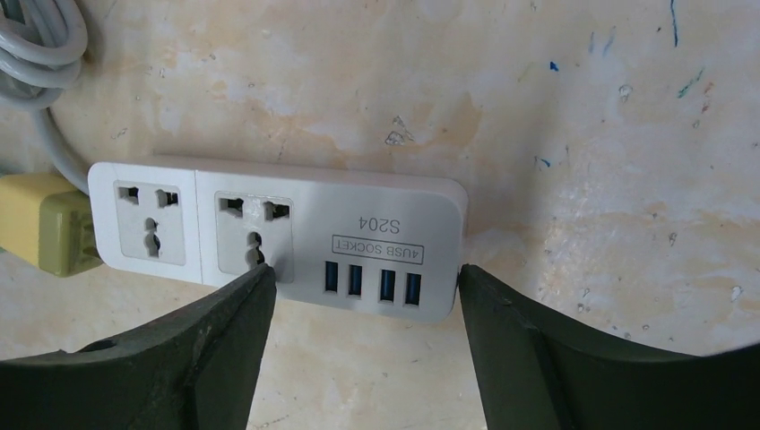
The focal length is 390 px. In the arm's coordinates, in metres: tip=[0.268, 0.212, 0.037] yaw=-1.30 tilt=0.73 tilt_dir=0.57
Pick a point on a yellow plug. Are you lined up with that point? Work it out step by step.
Yellow plug: at (46, 212)
Spot straight below the gripper: (369, 271)
Gap right in the image ≈ -0.155 m
Gap up in the image ≈ 0.016 m
Image right, in the arm's axes = (cos(yaw), sin(yaw)) = (cos(-1.30), sin(-1.30)) = (0.267, -0.964)
Image up, in the arm's axes = (-sin(yaw), cos(yaw)) = (0.964, 0.267)
Move = gap right * image right + gap up * image up = -0.155 * (0.267, -0.964) + 0.016 * (0.964, 0.267) = (-0.026, 0.154) m
Goal = tip + move = (0.268, 0.212) + (-0.026, 0.154) = (0.242, 0.366) m
Distance to move = sqrt((-0.026)^2 + 0.154^2) = 0.156 m
Lined up (within 0.02 m)? 0.156 >= 0.02, so no
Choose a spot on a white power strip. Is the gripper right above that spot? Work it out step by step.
White power strip: at (355, 232)
Spot straight below the gripper: (369, 271)
Gap right in the image ≈ -0.002 m
Gap up in the image ≈ 0.017 m
Image right, in the arm's axes = (cos(yaw), sin(yaw)) = (cos(-1.30), sin(-1.30)) = (0.267, -0.964)
Image up, in the arm's axes = (-sin(yaw), cos(yaw)) = (0.964, 0.267)
Move = gap right * image right + gap up * image up = -0.002 * (0.267, -0.964) + 0.017 * (0.964, 0.267) = (0.016, 0.006) m
Goal = tip + move = (0.268, 0.212) + (0.016, 0.006) = (0.284, 0.218) m
Distance to move = sqrt(0.016^2 + 0.006^2) = 0.017 m
Lined up (within 0.02 m)? 0.017 < 0.02, so yes
